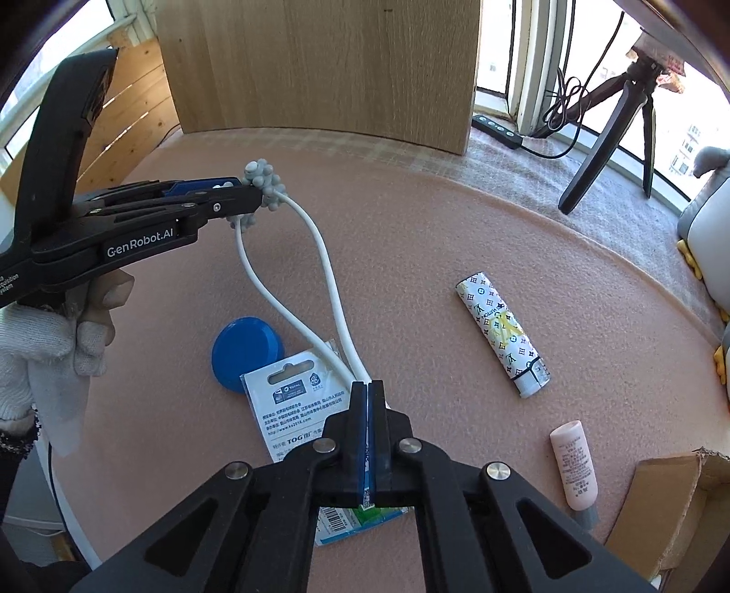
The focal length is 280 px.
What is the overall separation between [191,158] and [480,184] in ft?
1.37

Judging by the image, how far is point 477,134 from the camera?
0.26 metres

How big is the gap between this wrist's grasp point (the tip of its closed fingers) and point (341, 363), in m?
0.03

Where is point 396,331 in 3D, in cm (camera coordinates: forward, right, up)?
(17.2, 1.8, -1.0)

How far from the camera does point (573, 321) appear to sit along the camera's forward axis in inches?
6.19

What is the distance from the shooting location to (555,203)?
7.99 inches

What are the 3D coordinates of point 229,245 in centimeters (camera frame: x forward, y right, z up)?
(22.5, -12.3, 6.3)

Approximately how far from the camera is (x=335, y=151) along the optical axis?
266 mm

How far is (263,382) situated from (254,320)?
0.04 m

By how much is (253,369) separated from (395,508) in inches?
4.53

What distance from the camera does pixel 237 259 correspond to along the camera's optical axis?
21.6cm

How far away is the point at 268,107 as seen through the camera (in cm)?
29.2

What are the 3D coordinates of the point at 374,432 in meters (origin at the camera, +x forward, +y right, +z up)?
(0.085, 0.003, -0.037)

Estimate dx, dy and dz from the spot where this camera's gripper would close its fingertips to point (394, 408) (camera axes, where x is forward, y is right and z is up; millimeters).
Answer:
(25, 15, -16)

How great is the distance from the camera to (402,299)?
181mm

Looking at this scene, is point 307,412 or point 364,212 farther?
point 364,212

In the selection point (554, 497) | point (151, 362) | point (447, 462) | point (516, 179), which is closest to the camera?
point (447, 462)

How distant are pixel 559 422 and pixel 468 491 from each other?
0.386 ft

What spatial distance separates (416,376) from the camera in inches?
6.27

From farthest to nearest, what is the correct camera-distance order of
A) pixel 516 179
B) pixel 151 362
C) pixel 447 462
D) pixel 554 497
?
pixel 516 179 > pixel 151 362 > pixel 554 497 > pixel 447 462

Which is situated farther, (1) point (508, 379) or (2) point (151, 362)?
(2) point (151, 362)

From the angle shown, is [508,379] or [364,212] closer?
[508,379]

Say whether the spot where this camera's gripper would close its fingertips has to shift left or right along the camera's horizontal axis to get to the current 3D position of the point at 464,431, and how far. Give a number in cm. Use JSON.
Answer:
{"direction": "right", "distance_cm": 5.4}

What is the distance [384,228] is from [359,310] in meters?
0.07

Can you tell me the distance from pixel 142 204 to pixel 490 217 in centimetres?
23.7

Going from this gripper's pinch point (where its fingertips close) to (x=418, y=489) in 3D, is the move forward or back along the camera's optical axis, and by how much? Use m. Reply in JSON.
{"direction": "back", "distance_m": 0.066}

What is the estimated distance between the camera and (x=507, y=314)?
6.15 inches
